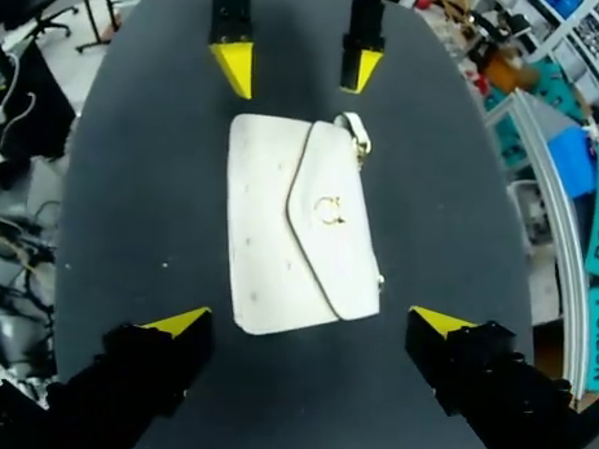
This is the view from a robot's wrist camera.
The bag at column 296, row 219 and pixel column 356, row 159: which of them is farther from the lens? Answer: pixel column 356, row 159
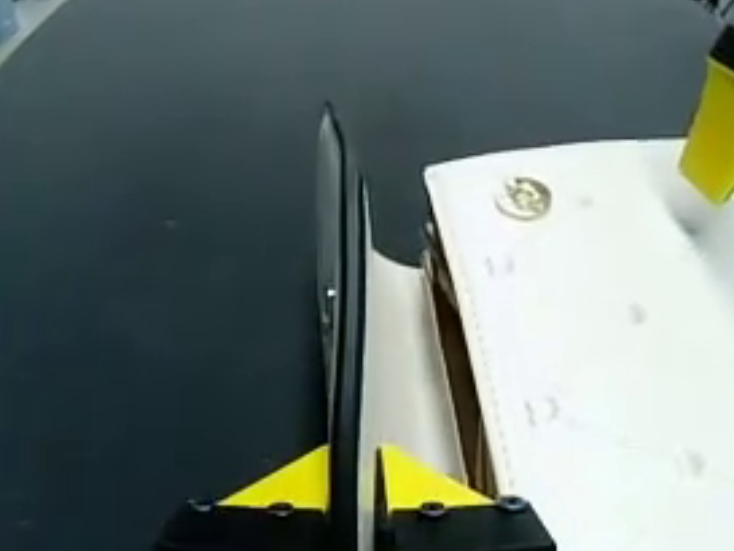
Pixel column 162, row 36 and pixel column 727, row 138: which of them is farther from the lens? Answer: pixel column 162, row 36
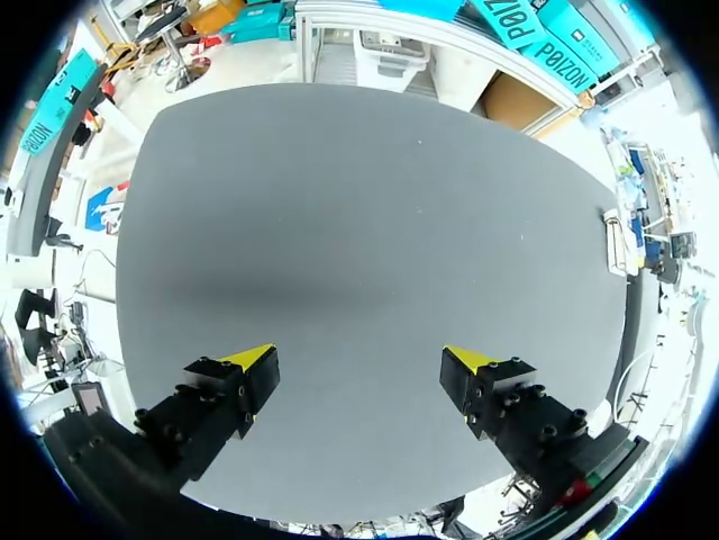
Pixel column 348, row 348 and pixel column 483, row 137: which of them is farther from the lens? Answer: pixel column 483, row 137
